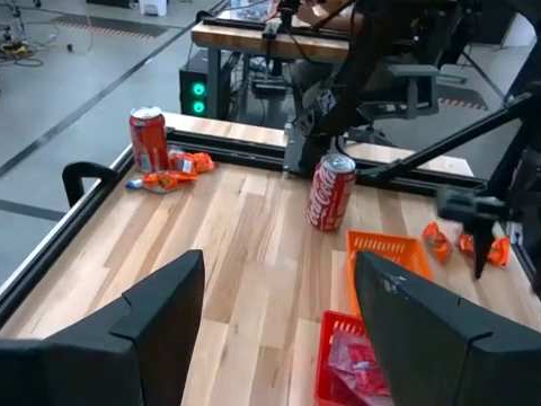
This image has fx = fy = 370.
- EE vertical move in image to aim at the red basket at (x=339, y=321): down
- camera depth of the red basket at (x=339, y=321): 44.2 centimeters
- the red basket at (x=339, y=321) lateral offset from jaws: 9.7 centimeters to the right
